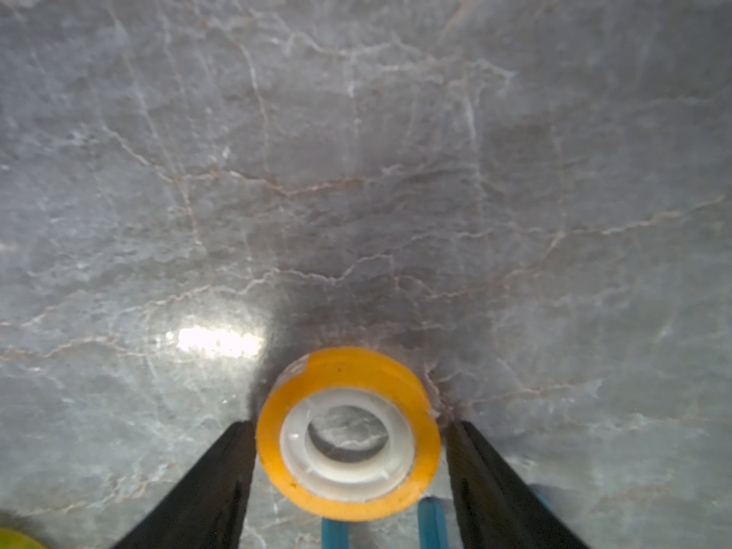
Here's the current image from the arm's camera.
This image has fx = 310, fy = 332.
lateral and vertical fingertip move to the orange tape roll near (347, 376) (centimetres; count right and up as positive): [-0.1, 2.6]
